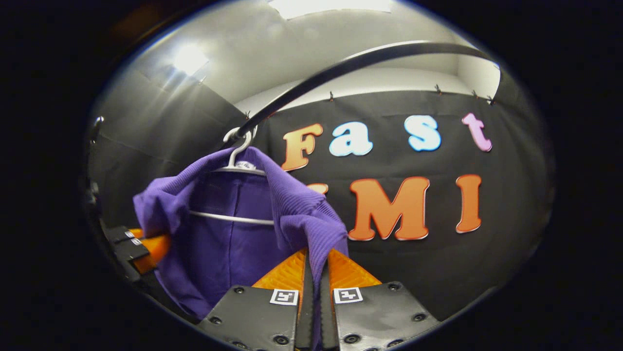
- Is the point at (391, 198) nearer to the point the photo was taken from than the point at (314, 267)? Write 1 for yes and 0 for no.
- 0
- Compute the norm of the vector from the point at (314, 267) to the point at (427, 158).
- Close to 84.8cm.
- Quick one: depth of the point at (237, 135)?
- Its depth is about 29.4cm.
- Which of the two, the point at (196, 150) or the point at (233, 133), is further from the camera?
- The point at (196, 150) sits farther back.
